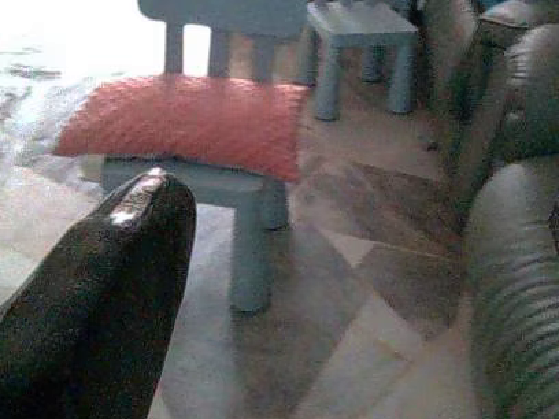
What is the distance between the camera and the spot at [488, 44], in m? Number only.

1.062

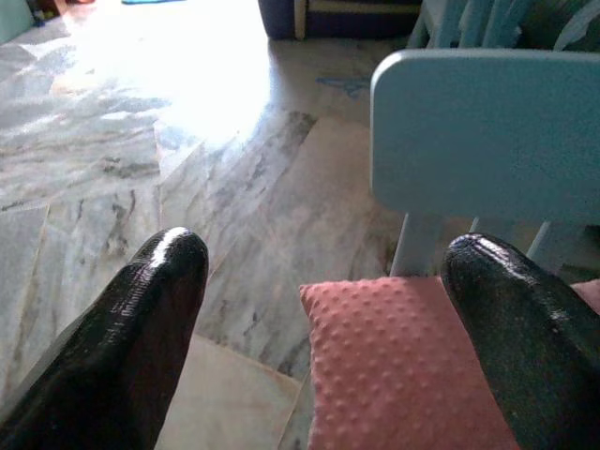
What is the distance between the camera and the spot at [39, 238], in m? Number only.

0.998

